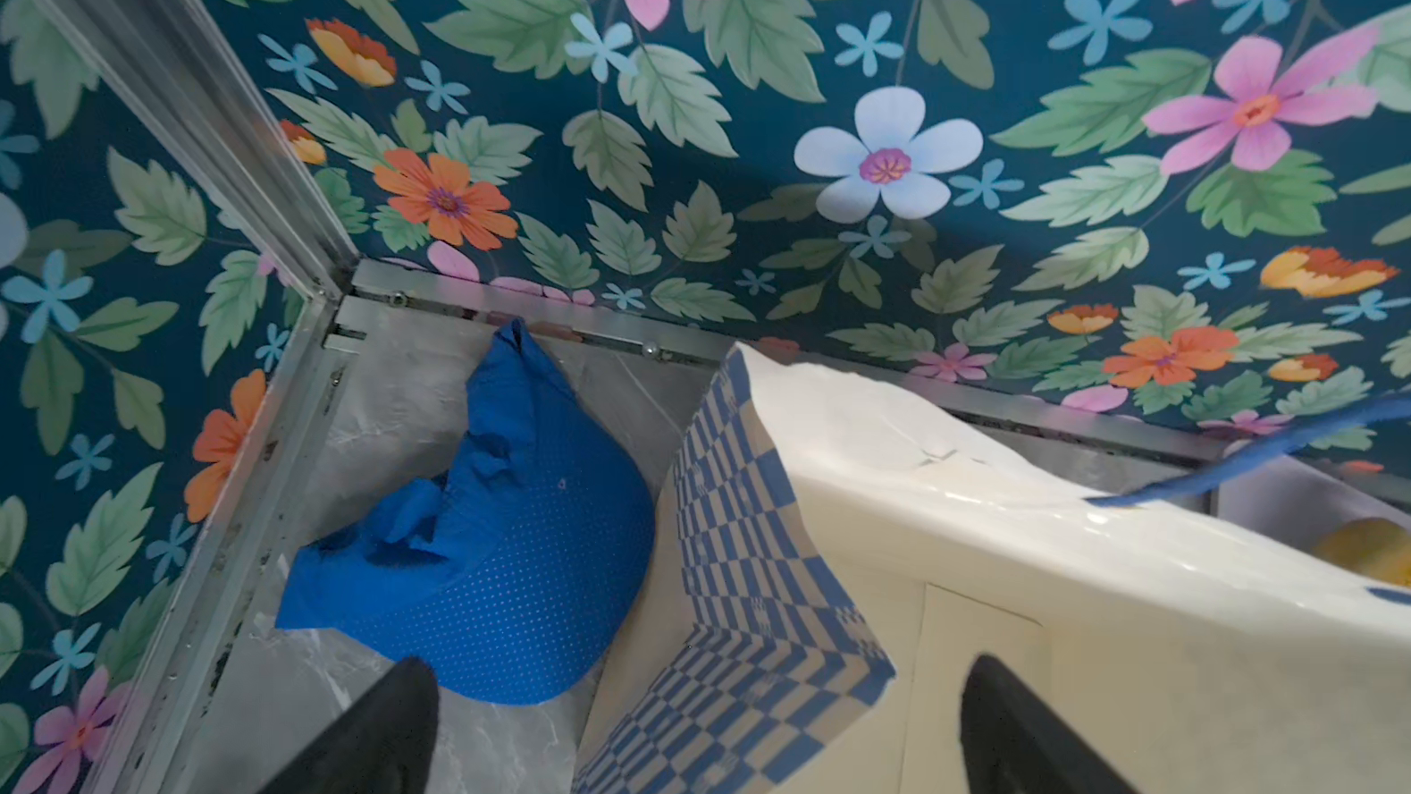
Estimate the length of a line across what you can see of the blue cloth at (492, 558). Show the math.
Physical size ~ 14.2 cm
Endpoints: (410, 483), (600, 656)
Size in the image = sqrt((600 - 410)**2 + (656 - 483)**2) = 257 px
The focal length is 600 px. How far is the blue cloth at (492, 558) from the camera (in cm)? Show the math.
Distance = focal length * physical size / size in the image = 600 * 14.2 / 257 = 33.2 cm
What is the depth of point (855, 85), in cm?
26.5
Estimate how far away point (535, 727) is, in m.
0.341
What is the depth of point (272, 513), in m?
0.373
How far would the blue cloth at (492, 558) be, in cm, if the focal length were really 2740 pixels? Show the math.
Distance = focal length * physical size / size in the image = 2740 * 14.2 / 257 = 151.4 cm
